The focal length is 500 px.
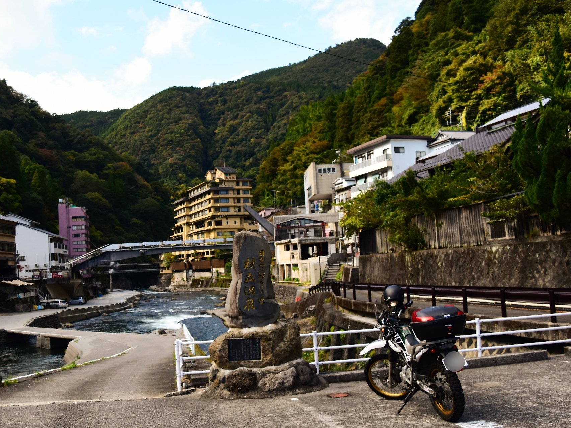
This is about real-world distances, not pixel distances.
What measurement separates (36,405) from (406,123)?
5827 centimetres

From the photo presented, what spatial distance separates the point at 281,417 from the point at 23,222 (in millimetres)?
73344

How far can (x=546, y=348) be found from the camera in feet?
33.2

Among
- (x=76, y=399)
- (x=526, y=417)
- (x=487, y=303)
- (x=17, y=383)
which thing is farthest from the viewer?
(x=487, y=303)

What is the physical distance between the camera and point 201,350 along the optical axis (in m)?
21.3

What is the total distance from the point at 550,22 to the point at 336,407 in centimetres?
4958

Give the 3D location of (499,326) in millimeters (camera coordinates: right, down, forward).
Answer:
(4873, 2575, 11385)

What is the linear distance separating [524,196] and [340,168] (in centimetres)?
5206

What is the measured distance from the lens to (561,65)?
1933 cm

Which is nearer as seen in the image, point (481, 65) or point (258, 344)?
point (258, 344)

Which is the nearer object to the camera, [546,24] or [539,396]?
[539,396]

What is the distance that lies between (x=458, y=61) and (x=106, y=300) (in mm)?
54785

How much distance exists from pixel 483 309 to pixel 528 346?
502cm

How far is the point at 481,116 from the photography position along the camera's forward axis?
159ft

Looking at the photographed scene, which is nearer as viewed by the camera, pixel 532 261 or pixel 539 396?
pixel 539 396

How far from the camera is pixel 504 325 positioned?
11253 mm

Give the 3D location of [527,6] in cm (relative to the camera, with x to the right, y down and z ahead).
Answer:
(2340, -2009, 4826)

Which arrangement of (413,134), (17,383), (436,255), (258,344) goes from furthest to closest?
(413,134) → (436,255) → (17,383) → (258,344)

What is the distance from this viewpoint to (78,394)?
36.8 ft

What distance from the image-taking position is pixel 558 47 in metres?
23.9

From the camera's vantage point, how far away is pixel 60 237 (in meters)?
73.3

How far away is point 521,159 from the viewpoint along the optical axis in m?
17.0

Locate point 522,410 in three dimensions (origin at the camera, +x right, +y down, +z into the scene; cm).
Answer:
(282, 234, 595)
